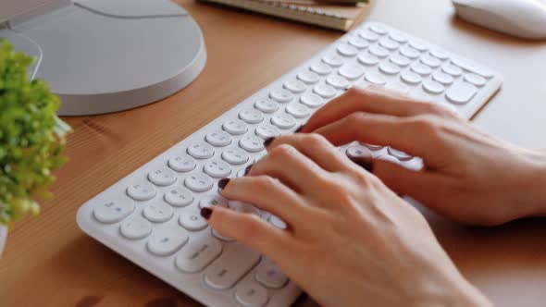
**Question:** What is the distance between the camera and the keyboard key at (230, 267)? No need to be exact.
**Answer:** Approximately 45 centimeters.

